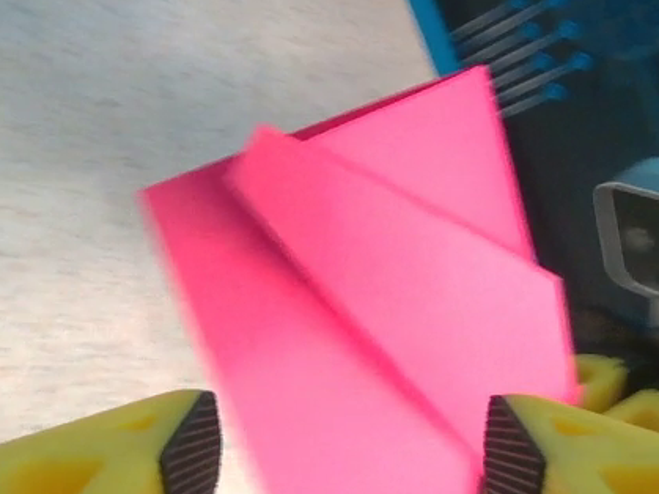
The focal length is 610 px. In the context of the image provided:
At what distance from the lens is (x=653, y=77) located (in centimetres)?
60.1

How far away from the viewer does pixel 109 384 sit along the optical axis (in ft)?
1.172

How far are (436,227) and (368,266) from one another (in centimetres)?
1.9

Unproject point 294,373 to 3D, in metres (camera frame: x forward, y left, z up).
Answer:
(0.154, 0.008, -0.031)

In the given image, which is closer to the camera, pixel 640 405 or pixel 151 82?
pixel 640 405

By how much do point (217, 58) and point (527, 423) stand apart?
1.435 feet

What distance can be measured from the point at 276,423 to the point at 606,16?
62.0 cm

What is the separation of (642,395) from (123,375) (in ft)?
0.914

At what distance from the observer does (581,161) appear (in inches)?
26.50

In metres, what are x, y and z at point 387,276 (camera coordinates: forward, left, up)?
(0.143, -0.014, -0.007)

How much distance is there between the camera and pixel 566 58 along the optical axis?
0.652 m

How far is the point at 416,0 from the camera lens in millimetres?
706

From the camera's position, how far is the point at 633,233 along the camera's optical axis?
0.209 meters

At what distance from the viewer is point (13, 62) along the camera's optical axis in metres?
0.359

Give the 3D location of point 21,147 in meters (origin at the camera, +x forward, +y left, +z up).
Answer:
(0.351, 0.177, 0.058)

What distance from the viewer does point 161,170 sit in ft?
1.350

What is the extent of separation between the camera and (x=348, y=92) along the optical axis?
1.852 ft

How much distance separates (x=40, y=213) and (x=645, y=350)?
1.028 feet

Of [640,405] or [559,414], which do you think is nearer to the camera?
[559,414]

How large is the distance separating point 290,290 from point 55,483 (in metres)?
0.082

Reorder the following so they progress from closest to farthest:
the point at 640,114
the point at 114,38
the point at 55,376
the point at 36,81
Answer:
the point at 55,376
the point at 36,81
the point at 114,38
the point at 640,114

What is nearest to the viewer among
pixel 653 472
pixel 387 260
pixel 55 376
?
pixel 653 472
